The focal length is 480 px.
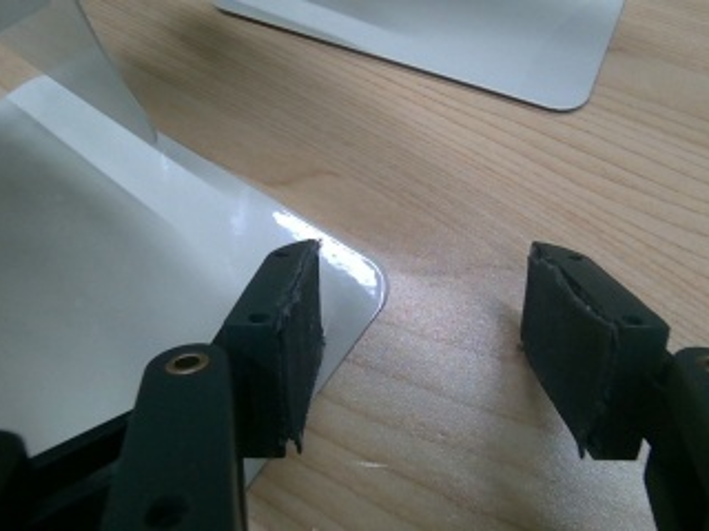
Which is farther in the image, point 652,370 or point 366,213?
point 366,213

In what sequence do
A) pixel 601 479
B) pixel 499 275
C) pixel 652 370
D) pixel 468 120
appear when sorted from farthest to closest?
pixel 468 120 > pixel 499 275 > pixel 601 479 > pixel 652 370

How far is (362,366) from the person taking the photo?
0.107 m

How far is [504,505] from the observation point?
3.58 inches

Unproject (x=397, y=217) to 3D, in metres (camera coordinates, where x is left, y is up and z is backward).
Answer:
(-0.011, 0.012, -0.125)

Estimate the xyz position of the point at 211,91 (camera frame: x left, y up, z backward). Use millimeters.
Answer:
(45, 55, -154)

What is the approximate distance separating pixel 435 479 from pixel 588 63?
0.135m

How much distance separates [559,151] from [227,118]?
0.323ft

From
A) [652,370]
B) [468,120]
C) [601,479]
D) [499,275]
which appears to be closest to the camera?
[652,370]

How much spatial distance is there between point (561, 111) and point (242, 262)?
10.3 centimetres

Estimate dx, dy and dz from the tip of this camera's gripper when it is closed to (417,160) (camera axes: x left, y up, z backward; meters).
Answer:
(-0.002, 0.036, -0.023)

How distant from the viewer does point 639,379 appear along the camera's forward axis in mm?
65

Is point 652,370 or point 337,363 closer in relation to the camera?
point 652,370

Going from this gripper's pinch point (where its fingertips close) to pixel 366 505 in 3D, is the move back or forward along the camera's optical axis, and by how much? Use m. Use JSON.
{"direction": "back", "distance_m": 0.019}

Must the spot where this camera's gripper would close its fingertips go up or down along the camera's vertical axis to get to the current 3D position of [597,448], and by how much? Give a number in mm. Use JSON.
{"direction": "down", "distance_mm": 21}

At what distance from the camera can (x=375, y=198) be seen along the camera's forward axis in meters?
0.129

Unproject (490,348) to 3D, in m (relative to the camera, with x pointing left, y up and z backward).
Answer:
(-0.031, -0.019, -0.106)

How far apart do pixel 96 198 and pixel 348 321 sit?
3.14 inches

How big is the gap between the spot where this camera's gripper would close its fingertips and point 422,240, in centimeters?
1.6

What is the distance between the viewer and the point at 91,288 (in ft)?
0.397

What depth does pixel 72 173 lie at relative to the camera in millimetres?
141

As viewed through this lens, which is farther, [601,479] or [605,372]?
[601,479]

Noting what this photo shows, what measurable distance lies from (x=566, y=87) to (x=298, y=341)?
0.121 m

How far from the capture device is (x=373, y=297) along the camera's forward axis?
0.374 ft

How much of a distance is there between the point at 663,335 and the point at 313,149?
10.3cm

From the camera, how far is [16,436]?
0.059 m

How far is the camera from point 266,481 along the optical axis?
9.7cm
